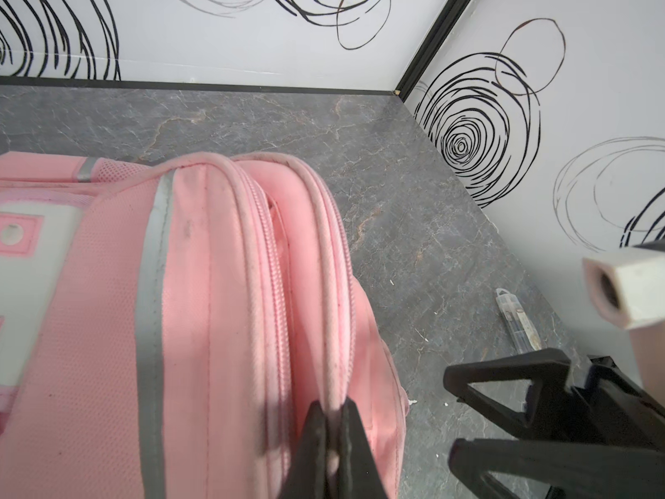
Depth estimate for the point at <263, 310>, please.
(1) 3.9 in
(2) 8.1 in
1
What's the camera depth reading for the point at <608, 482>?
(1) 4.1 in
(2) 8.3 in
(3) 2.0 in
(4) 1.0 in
1
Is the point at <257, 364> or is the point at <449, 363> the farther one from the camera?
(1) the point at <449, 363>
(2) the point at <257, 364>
1
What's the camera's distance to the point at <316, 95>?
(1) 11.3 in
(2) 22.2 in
2
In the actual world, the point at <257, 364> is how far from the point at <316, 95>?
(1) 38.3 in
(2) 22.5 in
2
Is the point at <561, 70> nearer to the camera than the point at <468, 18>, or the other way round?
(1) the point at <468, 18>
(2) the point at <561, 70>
2
